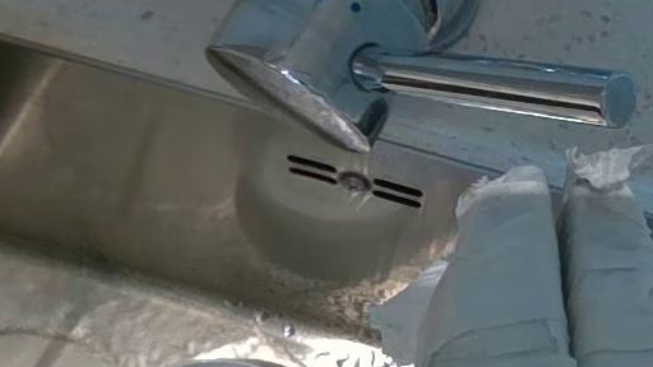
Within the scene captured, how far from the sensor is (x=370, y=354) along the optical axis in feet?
1.435

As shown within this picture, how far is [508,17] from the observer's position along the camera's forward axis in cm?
27.9

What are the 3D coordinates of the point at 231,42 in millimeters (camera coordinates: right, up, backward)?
(-21, 32, -200)

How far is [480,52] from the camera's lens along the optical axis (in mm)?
275

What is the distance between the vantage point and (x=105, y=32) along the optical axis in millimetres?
288

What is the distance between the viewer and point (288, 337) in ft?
1.450

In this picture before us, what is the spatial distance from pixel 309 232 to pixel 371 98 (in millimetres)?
160

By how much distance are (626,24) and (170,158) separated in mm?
181

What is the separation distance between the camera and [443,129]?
0.265 meters

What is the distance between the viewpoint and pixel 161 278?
1.501ft

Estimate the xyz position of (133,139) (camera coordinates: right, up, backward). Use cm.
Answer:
(-7.1, 1.6, -33.5)

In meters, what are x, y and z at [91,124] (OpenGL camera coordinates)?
(-0.086, 0.021, -0.331)

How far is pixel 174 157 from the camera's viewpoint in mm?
338

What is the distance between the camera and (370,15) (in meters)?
0.198
